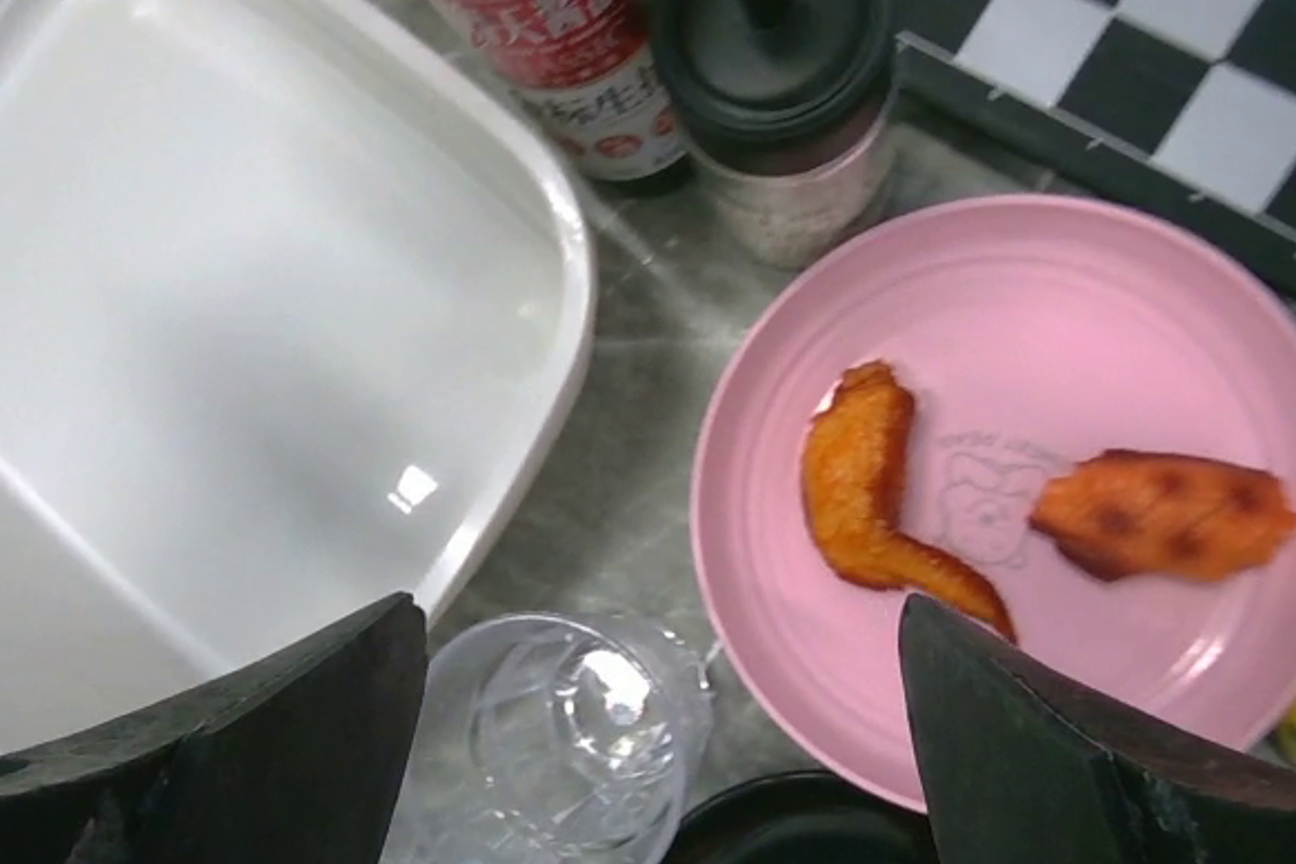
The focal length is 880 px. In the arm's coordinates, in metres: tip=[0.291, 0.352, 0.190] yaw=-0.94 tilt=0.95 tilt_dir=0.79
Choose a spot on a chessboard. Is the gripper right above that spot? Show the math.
Chessboard: pixel (1210, 101)
Spot straight below the gripper: (784, 586)
Gap right in the image ≈ 0.137 m
Gap up in the image ≈ 0.152 m
Image right, in the arm's axes = (cos(yaw), sin(yaw)) = (cos(-0.94), sin(-0.94)) = (0.590, -0.808)
Image up, in the arm's axes = (-sin(yaw), cos(yaw)) = (0.808, 0.590)
Move = gap right * image right + gap up * image up = 0.137 * (0.590, -0.808) + 0.152 * (0.808, 0.590) = (0.204, -0.021) m
Goal = tip + move = (0.291, 0.352) + (0.204, -0.021) = (0.495, 0.331) m
Length of the move = sqrt(0.204^2 + (-0.021)^2) = 0.205 m
Lined up (within 0.02 m)? 0.205 >= 0.02, so no
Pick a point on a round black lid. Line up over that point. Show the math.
Round black lid: pixel (774, 65)
Spot straight below the gripper: (784, 586)
Gap right in the image ≈ 0.012 m
Gap up in the image ≈ 0.127 m
Image right, in the arm's axes = (cos(yaw), sin(yaw)) = (cos(-0.94), sin(-0.94)) = (0.590, -0.808)
Image up, in the arm's axes = (-sin(yaw), cos(yaw)) = (0.808, 0.590)
Move = gap right * image right + gap up * image up = 0.012 * (0.590, -0.808) + 0.127 * (0.808, 0.590) = (0.110, 0.065) m
Goal = tip + move = (0.291, 0.352) + (0.110, 0.065) = (0.401, 0.417) m
Length of the move = sqrt(0.110^2 + 0.065^2) = 0.128 m
Already lined up (within 0.02 m)? 0.128 >= 0.02, so no
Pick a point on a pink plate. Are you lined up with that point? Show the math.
Pink plate: pixel (1057, 332)
Spot straight below the gripper: (784, 586)
Gap right in the image ≈ 0.092 m
Gap up in the image ≈ 0.085 m
Image right, in the arm's axes = (cos(yaw), sin(yaw)) = (cos(-0.94), sin(-0.94)) = (0.590, -0.808)
Image up, in the arm's axes = (-sin(yaw), cos(yaw)) = (0.808, 0.590)
Move = gap right * image right + gap up * image up = 0.092 * (0.590, -0.808) + 0.085 * (0.808, 0.590) = (0.123, -0.024) m
Goal = tip + move = (0.291, 0.352) + (0.123, -0.024) = (0.414, 0.328) m
Length of the move = sqrt(0.123^2 + (-0.024)^2) = 0.125 m
Lined up (within 0.02 m)? 0.125 >= 0.02, so no
